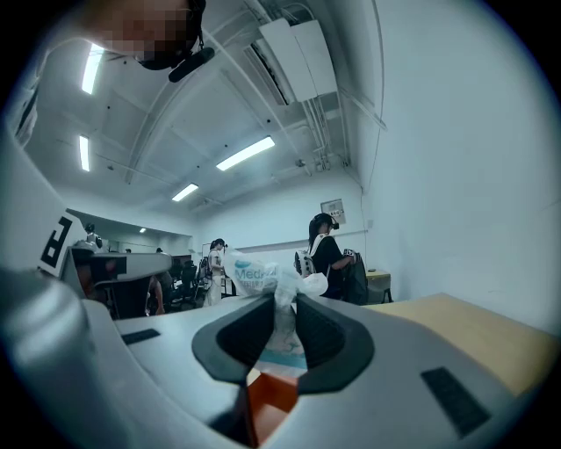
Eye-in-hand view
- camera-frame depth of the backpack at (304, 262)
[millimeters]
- 1085 mm
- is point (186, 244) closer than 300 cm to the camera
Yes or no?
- no
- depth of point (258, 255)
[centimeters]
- 343.4 cm
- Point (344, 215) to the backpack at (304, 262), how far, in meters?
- 1.920 m
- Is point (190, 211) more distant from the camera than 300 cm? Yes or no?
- yes
